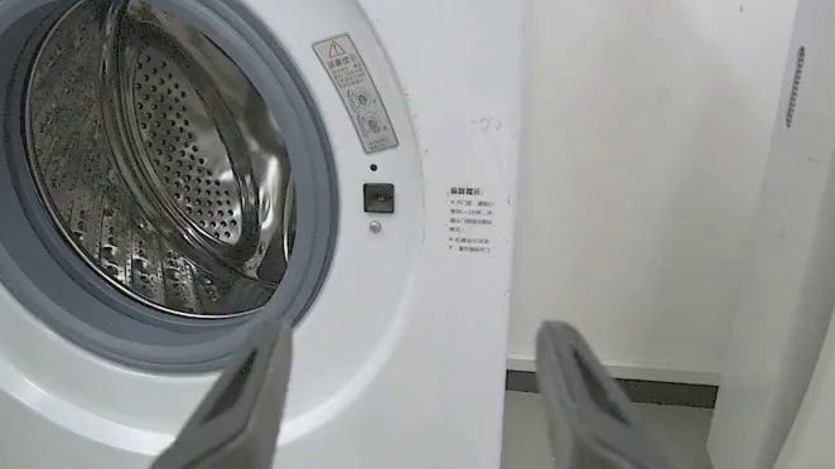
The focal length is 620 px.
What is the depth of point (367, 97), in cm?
41.8
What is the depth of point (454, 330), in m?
0.462
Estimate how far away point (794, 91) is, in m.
0.626
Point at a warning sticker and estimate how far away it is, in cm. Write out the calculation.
Position in the image: (334, 49)
Endpoints: (330, 38), (385, 149)
Size in the image = √((385 - 330)² + (149 - 38)²) = 124 px
Real size ≈ 8.0 cm
Depth = focal length · real size / size in the image = 620 · 8.0 / 124 = 40.0 cm
